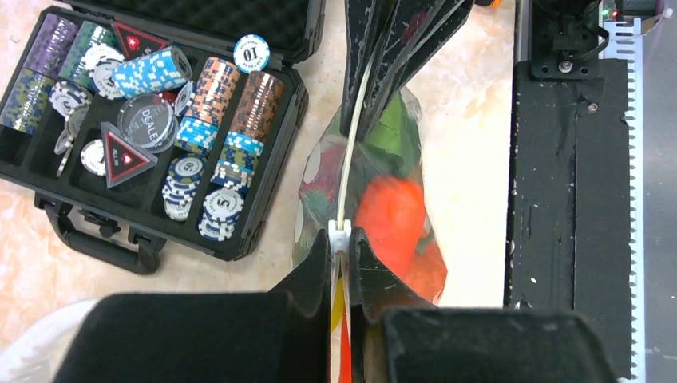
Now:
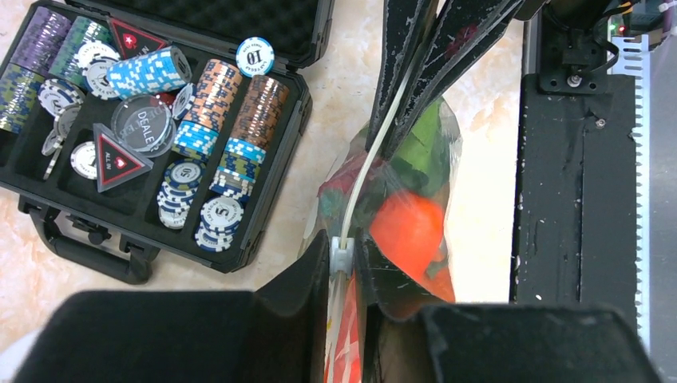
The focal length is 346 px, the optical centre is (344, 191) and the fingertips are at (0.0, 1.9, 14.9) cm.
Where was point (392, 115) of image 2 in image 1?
[361, 99]
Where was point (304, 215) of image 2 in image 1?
[297, 206]
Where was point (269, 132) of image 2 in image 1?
[266, 126]
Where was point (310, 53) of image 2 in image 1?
[303, 48]
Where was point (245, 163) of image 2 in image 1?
[243, 156]
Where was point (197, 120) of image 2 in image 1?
[198, 116]
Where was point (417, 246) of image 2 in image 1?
[403, 224]
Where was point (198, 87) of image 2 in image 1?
[198, 84]
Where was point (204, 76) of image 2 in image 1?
[204, 73]
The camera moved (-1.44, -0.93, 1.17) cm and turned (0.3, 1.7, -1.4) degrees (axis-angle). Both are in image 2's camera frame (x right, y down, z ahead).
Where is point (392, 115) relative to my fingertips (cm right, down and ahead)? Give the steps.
Match in image 1: (361, 99)
Lens distortion: small
With the camera's turn undone = (361, 99) rotated by (-0.3, -1.7, 1.4) degrees = (353, 101)
Shift in x = 353 - 392 = -39 px
Pixels from centre = 353 - 344 = 9 px
Depth = (focal length * move right - pixels from centre * move ahead) / shift = (346 * (-1.44) - 9 * 1.17) / (-39) = (-498.24 - 10.53) / (-39) = -508.77 / (-39) = 13.0 cm
Right of the camera = (x - centre x) * depth / focal length = (392 - 344) * 13.0 / 346 = 1.8 cm
Down from the camera = (y - centre y) * depth / focal length = (115 - 191) * 13.0 / 346 = -2.9 cm
From the fingertips = (right, down, depth) - fingertips = (1.8, -2.9, 13.0) - (0.0, 1.9, 14.9) = (1.8, -4.8, -1.9) cm
Between the fingers? no
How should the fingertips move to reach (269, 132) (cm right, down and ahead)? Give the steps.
Match in image 1: (266, 126)
Lens distortion: small
With the camera's turn undone = (266, 126) rotated by (-0.3, -1.7, 1.4) degrees = (257, 125)
Shift in x = 257 - 269 = -12 px
Pixels from centre = 257 - 344 = -87 px
Depth = (focal length * move right - pixels from centre * move ahead) / shift = (346 * (-1.44) - (-87) * 1.17) / (-12) = (-498.24 - (-101.79)) / (-12) = -396.45 / (-12) = 33.0 cm
Right of the camera = (x - centre x) * depth / focal length = (269 - 344) * 33.0 / 346 = -7.2 cm
Down from the camera = (y - centre y) * depth / focal length = (132 - 191) * 33.0 / 346 = -5.6 cm
From the fingertips = (right, down, depth) - fingertips = (-7.2, -5.6, 33.0) - (0.0, 1.9, 14.9) = (-7.2, -7.5, 18.1) cm
Between the fingers? no
